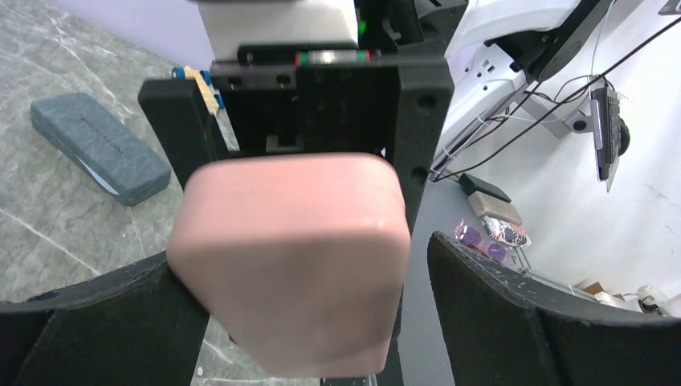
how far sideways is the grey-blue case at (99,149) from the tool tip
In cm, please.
left by 27.6 cm
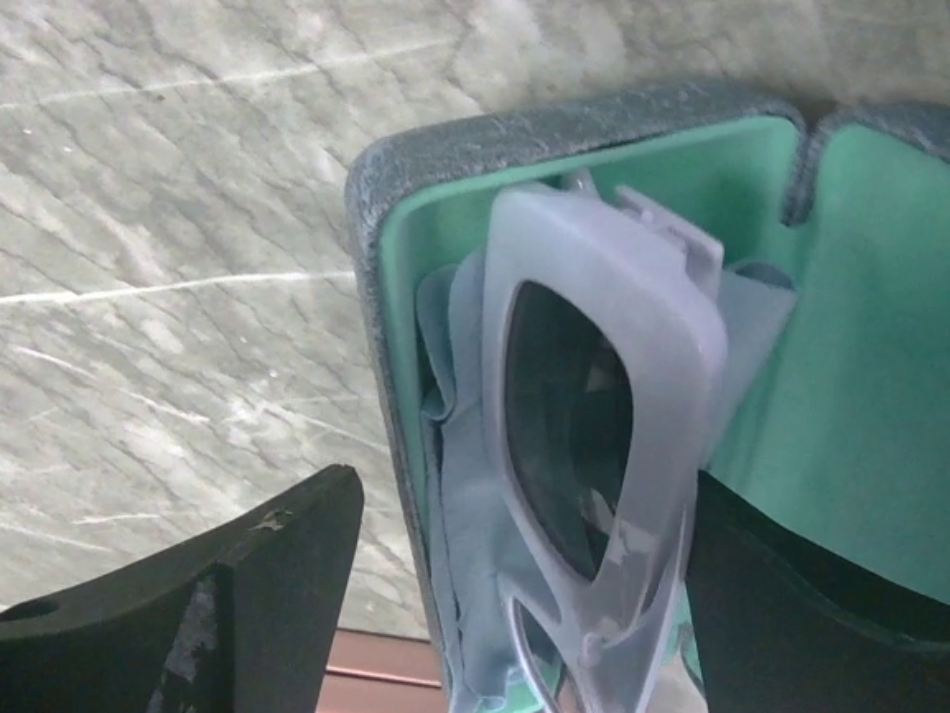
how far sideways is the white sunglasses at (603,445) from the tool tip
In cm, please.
right by 1.6 cm
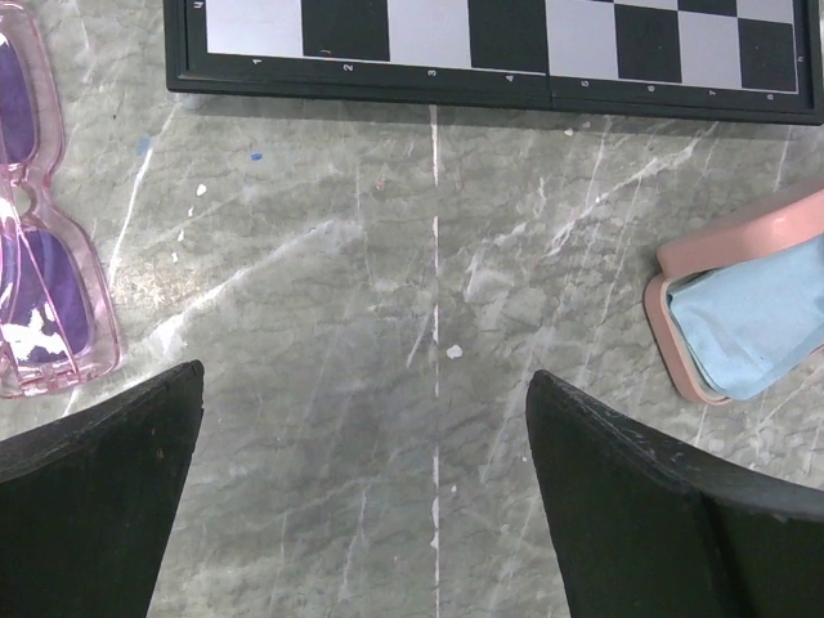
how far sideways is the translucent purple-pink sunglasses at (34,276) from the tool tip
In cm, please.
left by 12.7 cm
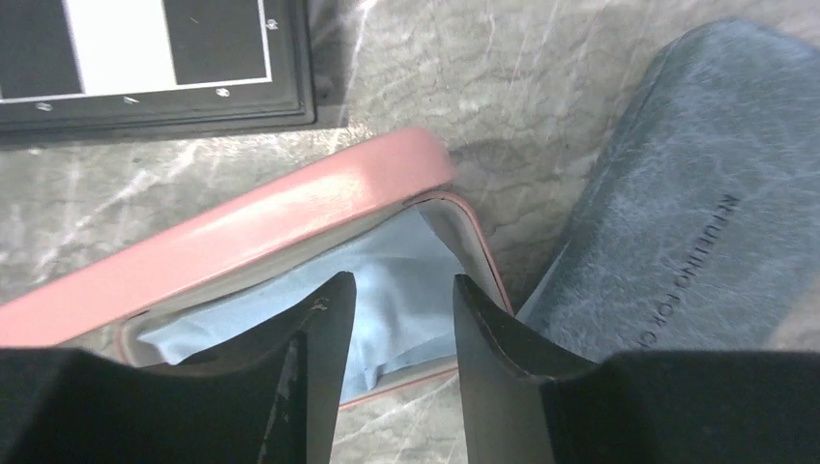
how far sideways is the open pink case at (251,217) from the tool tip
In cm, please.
left by 2.9 cm
